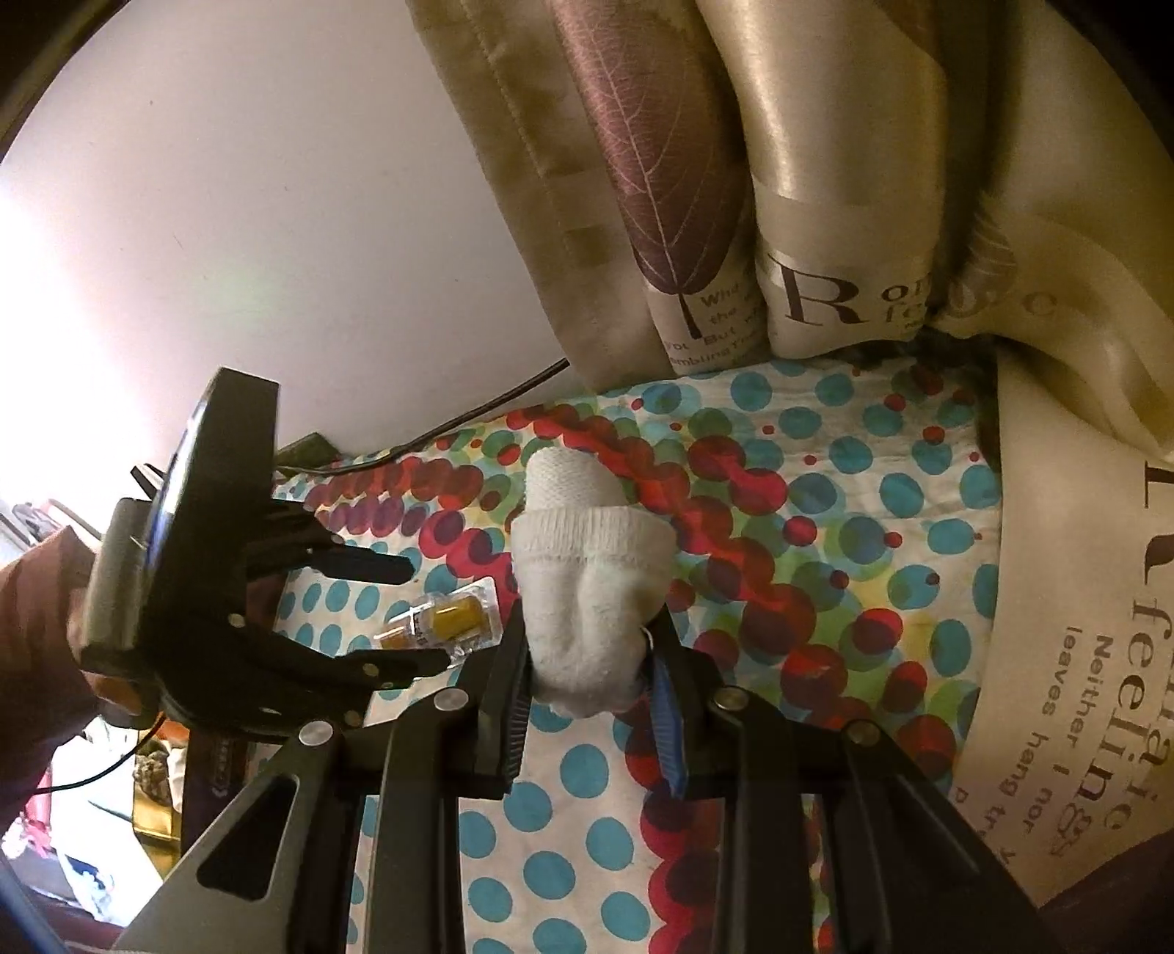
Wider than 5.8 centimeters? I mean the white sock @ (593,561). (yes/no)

no

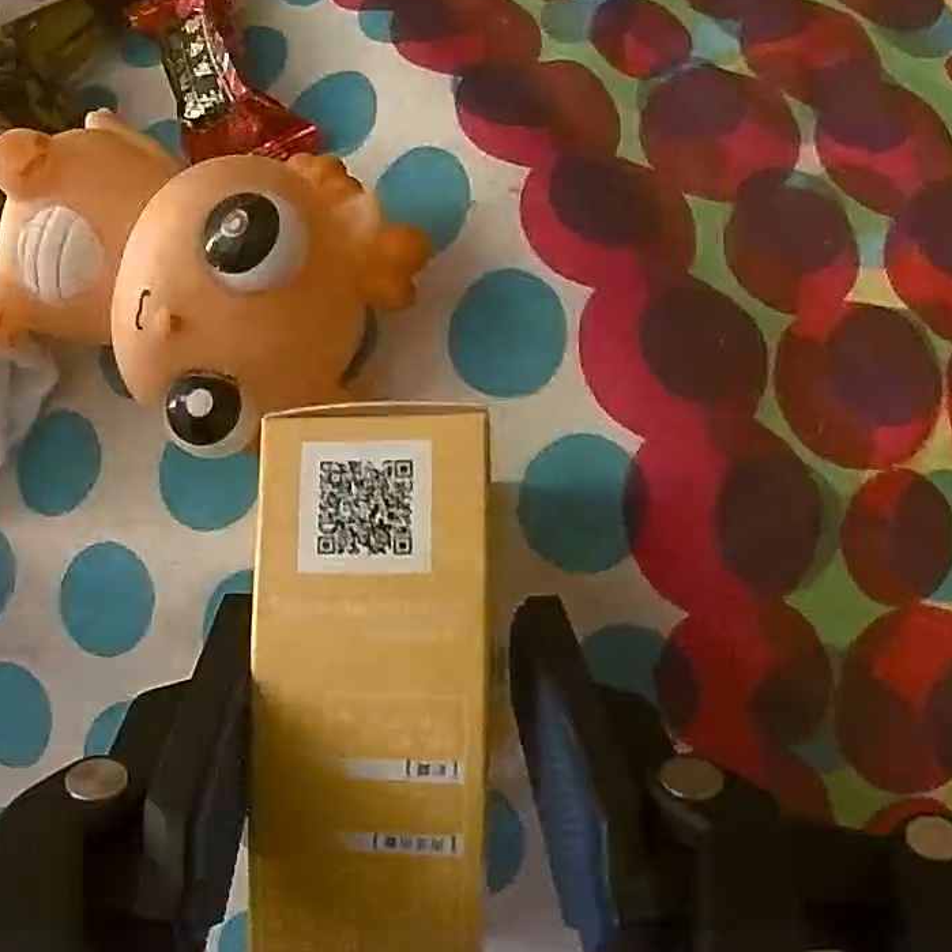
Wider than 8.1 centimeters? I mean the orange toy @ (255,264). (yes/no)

no

